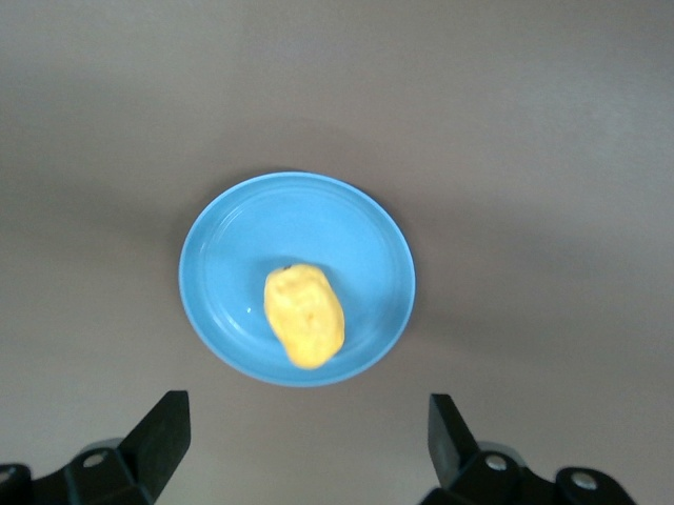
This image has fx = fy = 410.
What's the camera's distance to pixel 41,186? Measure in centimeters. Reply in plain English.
In camera coordinates, pixel 41,186 has a depth of 33.7 centimeters.

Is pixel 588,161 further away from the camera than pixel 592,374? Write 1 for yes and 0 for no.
0

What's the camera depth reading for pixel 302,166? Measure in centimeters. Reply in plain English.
The distance from the camera to pixel 302,166 comes out to 33.0 centimeters.

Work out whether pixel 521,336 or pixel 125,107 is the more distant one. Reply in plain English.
For pixel 521,336 versus pixel 125,107, the deeper object is pixel 521,336.

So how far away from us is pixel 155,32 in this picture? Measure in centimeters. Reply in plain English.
The camera depth at pixel 155,32 is 29.6 centimeters.

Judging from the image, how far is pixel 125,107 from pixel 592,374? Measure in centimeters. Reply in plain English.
The distance from pixel 125,107 to pixel 592,374 is 48.2 centimeters.

